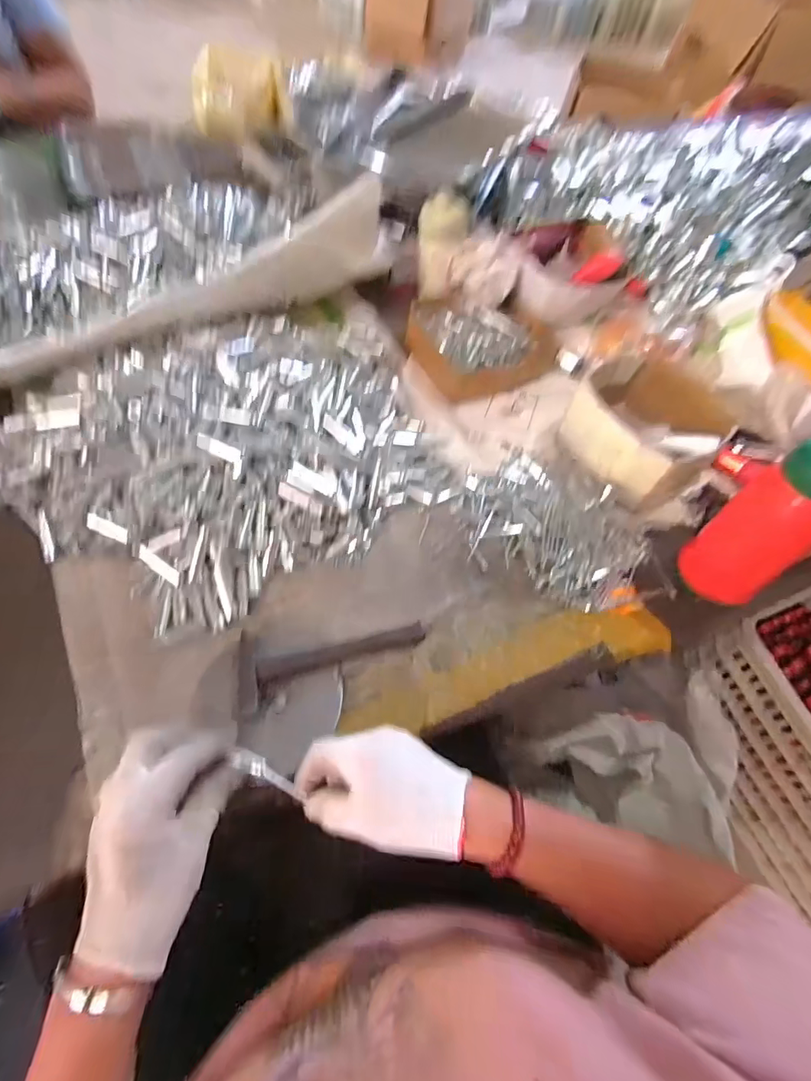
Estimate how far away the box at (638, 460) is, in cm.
58.6
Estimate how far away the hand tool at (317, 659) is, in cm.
44.6
